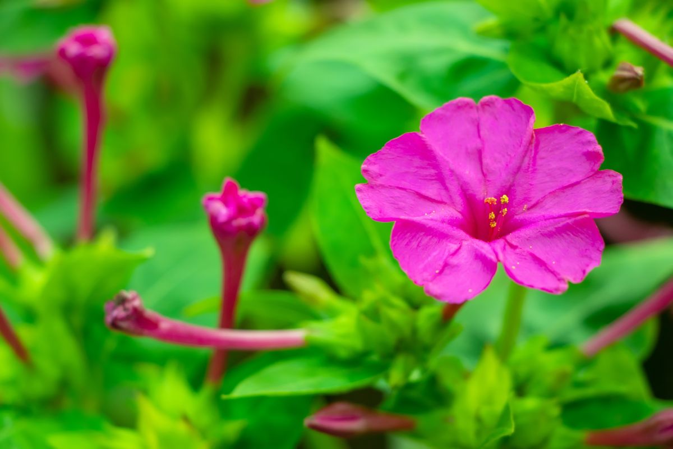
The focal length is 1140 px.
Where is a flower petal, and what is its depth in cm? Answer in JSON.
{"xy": [481, 142], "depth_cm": 12.8}
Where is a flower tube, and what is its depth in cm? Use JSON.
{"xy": [191, 334], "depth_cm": 14.1}
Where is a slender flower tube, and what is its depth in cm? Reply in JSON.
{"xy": [90, 81], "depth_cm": 15.6}
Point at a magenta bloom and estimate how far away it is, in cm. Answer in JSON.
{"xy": [491, 199], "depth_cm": 13.1}
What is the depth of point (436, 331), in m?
0.138
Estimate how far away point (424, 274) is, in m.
0.119
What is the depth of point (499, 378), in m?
0.141
